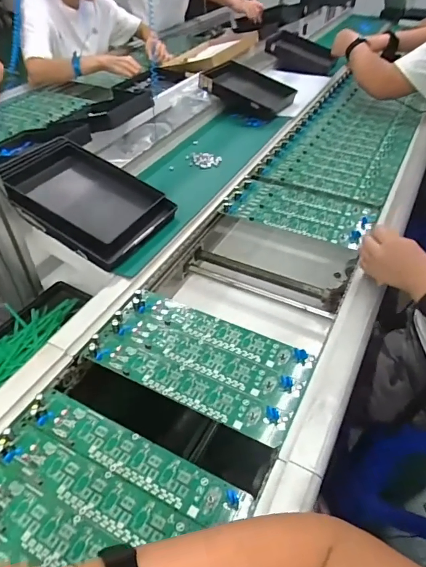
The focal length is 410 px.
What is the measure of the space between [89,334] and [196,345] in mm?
149

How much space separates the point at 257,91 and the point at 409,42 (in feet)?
2.170

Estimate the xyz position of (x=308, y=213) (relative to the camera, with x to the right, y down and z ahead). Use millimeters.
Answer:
(185, -136, 807)

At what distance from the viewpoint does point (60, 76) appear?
1351mm

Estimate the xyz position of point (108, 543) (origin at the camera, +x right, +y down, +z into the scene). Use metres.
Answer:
(-0.099, 0.248, 0.395)

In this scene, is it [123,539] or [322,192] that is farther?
[322,192]

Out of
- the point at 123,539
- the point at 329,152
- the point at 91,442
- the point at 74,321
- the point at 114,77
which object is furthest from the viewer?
the point at 114,77

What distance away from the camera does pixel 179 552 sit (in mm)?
311

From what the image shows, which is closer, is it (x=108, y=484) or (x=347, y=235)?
(x=108, y=484)

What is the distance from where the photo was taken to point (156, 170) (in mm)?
910

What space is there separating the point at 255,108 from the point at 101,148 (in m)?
0.416

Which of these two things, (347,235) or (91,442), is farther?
(347,235)

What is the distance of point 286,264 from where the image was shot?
0.854 metres

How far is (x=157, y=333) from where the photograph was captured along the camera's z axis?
1.912 feet

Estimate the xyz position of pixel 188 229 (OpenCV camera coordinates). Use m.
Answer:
(-0.045, -0.099, 0.753)

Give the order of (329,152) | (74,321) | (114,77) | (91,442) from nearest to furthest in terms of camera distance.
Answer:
(91,442), (74,321), (329,152), (114,77)

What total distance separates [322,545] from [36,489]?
29.1 centimetres

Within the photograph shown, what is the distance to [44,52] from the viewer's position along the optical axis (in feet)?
4.503

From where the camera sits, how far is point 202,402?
1.649 feet

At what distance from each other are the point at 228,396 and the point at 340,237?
38.8 cm

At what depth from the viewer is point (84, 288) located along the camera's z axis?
2.651ft

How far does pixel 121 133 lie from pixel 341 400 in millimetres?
890

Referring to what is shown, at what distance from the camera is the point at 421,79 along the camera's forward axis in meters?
1.160
